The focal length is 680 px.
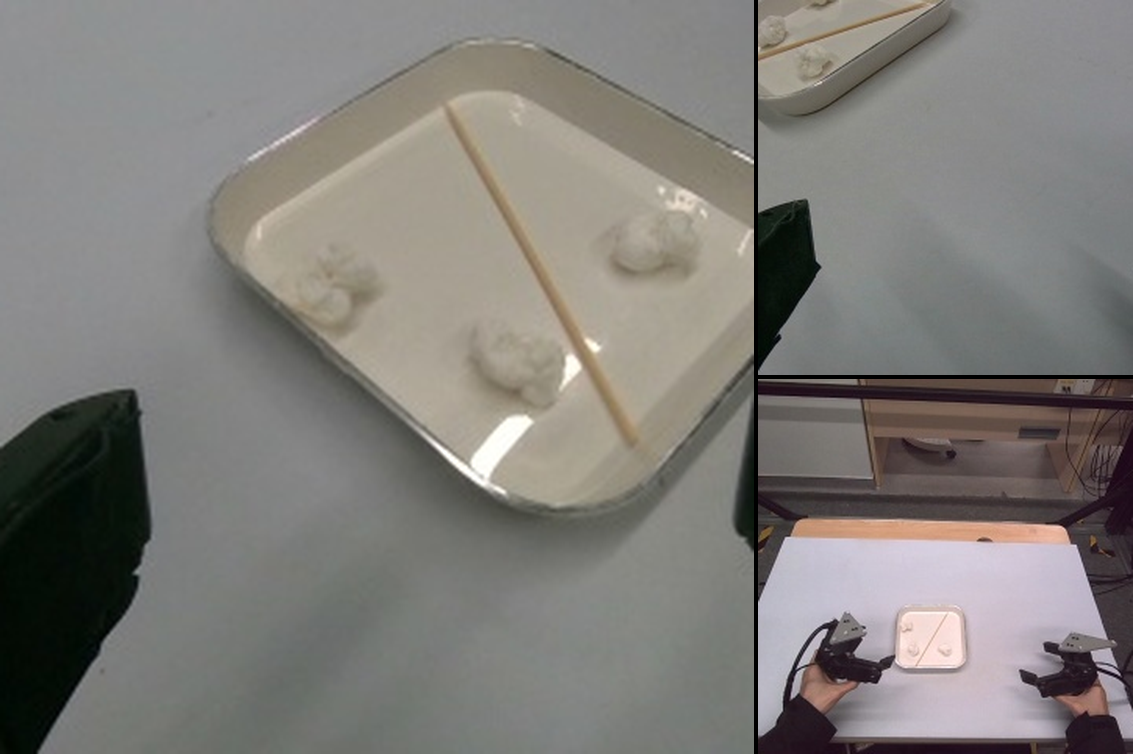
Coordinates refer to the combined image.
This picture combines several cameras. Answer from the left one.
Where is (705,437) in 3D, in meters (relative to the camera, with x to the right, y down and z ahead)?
(0.088, 0.017, 0.184)

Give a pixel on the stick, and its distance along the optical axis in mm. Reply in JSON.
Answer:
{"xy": [538, 275], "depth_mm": 210}

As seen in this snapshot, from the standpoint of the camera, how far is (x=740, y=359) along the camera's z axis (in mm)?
193

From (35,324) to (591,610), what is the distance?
17.0cm

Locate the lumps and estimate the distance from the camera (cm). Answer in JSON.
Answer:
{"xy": [516, 359], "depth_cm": 18.0}

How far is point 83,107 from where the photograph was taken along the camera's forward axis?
0.254m

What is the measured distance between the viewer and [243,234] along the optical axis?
213 mm

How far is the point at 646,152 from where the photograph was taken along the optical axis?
23.9 cm

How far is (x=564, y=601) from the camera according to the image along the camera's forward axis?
0.520ft

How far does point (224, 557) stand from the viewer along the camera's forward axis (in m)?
0.162

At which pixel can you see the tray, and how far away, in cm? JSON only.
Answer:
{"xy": [413, 203], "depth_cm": 22.8}

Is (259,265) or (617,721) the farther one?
(259,265)

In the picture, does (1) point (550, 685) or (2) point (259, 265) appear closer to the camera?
(1) point (550, 685)

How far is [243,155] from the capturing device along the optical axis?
0.241 m

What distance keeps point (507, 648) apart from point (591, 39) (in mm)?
257

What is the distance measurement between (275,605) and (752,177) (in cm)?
19.7

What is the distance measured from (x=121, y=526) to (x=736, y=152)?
222 mm

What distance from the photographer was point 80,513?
0.243 feet

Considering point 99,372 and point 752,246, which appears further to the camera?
point 752,246

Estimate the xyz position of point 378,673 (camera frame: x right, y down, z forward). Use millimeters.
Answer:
(0, 65, 148)
